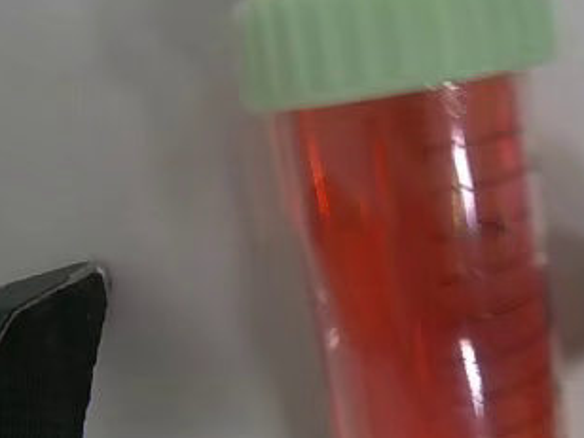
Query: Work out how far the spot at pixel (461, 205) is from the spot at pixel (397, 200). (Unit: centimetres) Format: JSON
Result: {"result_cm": 0.7}
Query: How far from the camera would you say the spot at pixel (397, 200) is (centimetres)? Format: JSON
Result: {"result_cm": 7.8}
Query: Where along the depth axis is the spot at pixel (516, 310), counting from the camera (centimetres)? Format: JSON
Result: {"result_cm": 8.4}
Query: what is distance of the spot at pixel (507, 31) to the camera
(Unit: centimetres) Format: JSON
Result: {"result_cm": 7.6}
